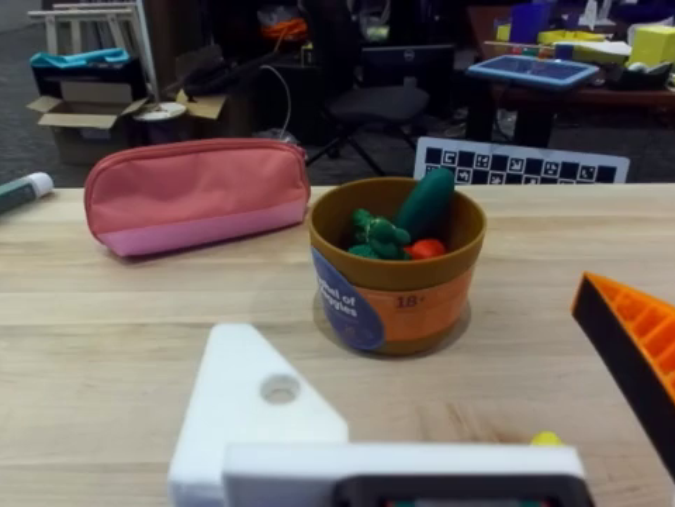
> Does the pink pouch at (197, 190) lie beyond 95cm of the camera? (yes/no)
No.
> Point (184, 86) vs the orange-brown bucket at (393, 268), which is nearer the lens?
Closer: the orange-brown bucket at (393, 268)
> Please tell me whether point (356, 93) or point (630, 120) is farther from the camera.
Point (630, 120) lies farther out.
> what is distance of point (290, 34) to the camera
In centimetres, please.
It's 376cm away.
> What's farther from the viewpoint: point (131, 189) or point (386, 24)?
Point (386, 24) is further away.
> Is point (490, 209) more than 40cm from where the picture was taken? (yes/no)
Yes.
